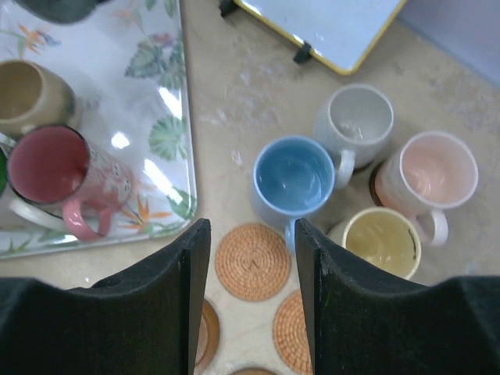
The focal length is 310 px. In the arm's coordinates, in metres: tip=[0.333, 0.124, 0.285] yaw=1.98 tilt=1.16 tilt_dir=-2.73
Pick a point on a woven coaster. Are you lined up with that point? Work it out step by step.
Woven coaster: pixel (252, 257)
Where the gripper would land if it went straight down: (258, 257)
Gap right in the picture ≈ -0.007 m
Gap up in the picture ≈ 0.000 m
Picture right, in the arm's axes = (cos(yaw), sin(yaw)) = (cos(1.98), sin(1.98)) = (-0.398, 0.917)
Picture up, in the arm's axes = (-sin(yaw), cos(yaw)) = (-0.917, -0.398)
Move = gap right × picture right + gap up × picture up = -0.007 × (-0.398, 0.917) + 0.000 × (-0.917, -0.398) = (0.003, -0.006) m
Goal = tip + move = (0.333, 0.124) + (0.003, -0.006) = (0.336, 0.118) m
Length of the move = √(0.003² + (-0.006)²) = 0.007 m
Lined up (within 0.02 m)? 0.007 < 0.02, so yes
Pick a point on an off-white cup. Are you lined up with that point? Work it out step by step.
Off-white cup: pixel (355, 123)
Where the gripper would land if it went straight down: (258, 257)
Gap right in the picture ≈ 0.130 m
Gap up in the picture ≈ 0.172 m
Picture right, in the arm's axes = (cos(yaw), sin(yaw)) = (cos(1.98), sin(1.98)) = (-0.398, 0.917)
Picture up, in the arm's axes = (-sin(yaw), cos(yaw)) = (-0.917, -0.398)
Move = gap right × picture right + gap up × picture up = 0.130 × (-0.398, 0.917) + 0.172 × (-0.917, -0.398) = (-0.209, 0.051) m
Goal = tip + move = (0.333, 0.124) + (-0.209, 0.051) = (0.124, 0.175) m
Length of the move = √((-0.209)² + 0.051²) = 0.215 m
Lined up (within 0.02 m)? 0.215 ≥ 0.02, so no
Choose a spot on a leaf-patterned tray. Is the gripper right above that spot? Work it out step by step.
Leaf-patterned tray: pixel (120, 58)
Where the gripper would land if it went straight down: (258, 257)
Gap right in the picture ≈ -0.212 m
Gap up in the picture ≈ 0.301 m
Picture right, in the arm's axes = (cos(yaw), sin(yaw)) = (cos(1.98), sin(1.98)) = (-0.398, 0.917)
Picture up, in the arm's axes = (-sin(yaw), cos(yaw)) = (-0.917, -0.398)
Move = gap right × picture right + gap up × picture up = -0.212 × (-0.398, 0.917) + 0.301 × (-0.917, -0.398) = (-0.192, -0.314) m
Goal = tip + move = (0.333, 0.124) + (-0.192, -0.314) = (0.141, -0.190) m
Length of the move = √((-0.192)² + (-0.314)²) = 0.368 m
Lined up (within 0.02 m)? 0.368 ≥ 0.02, so no
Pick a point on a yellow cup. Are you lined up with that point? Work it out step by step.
Yellow cup: pixel (379, 234)
Where the gripper would land if it went straight down: (258, 257)
Gap right in the picture ≈ 0.151 m
Gap up in the picture ≈ 0.025 m
Picture right, in the arm's axes = (cos(yaw), sin(yaw)) = (cos(1.98), sin(1.98)) = (-0.398, 0.917)
Picture up, in the arm's axes = (-sin(yaw), cos(yaw)) = (-0.917, -0.398)
Move = gap right × picture right + gap up × picture up = 0.151 × (-0.398, 0.917) + 0.025 × (-0.917, -0.398) = (-0.083, 0.129) m
Goal = tip + move = (0.333, 0.124) + (-0.083, 0.129) = (0.250, 0.253) m
Length of the move = √((-0.083)² + 0.129²) = 0.153 m
Lined up (within 0.02 m)? 0.153 ≥ 0.02, so no
